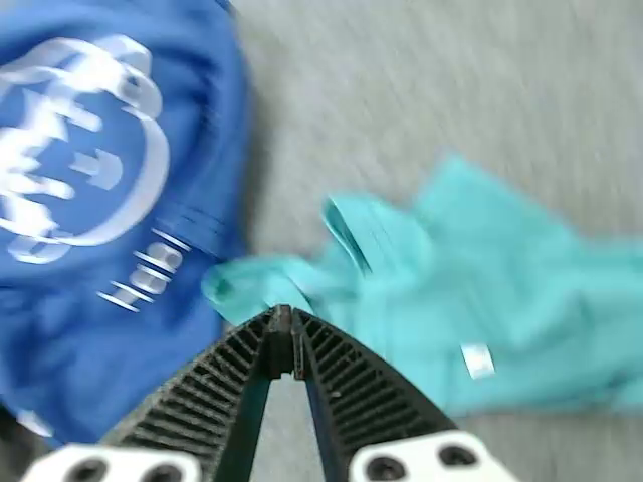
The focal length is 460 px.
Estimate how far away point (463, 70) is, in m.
0.299
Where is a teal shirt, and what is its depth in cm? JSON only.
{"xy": [522, 271], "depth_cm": 27.9}
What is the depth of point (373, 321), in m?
0.275
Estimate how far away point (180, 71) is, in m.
0.258
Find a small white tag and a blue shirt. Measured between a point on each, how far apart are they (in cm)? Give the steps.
Small white tag: pixel (478, 359), depth ≈ 27.2 cm
Blue shirt: pixel (60, 331), depth ≈ 26.0 cm
Gap across the image ≈ 24.1 cm
Depth gap = 27.2 − 26.0 = 1.2 cm
Distance = √(gap across the image² + depth gap²) = √(24.1² + 1.2²) = 24.1 cm
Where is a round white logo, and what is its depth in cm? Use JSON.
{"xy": [75, 151], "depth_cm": 24.4}
